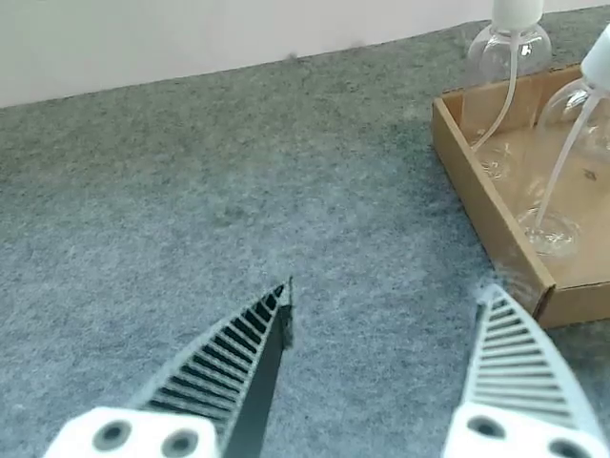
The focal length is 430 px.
1. Please tell me the depth of point [313, 427] as seen from the camera.
[A] 21 centimetres
[B] 12 centimetres
[C] 35 centimetres
[A]
2. Check whether the distance from the camera to point [33, 344] is below 65 centimetres.
[A] No
[B] Yes
[B]
3. Give me the range from the camera to the box at [486, 196].
[A] 23 centimetres
[B] 5 centimetres
[C] 11 centimetres
[A]
4. Does the camera see point [216, 346] at a greater distance than point [142, 54]?
[A] No
[B] Yes
[A]
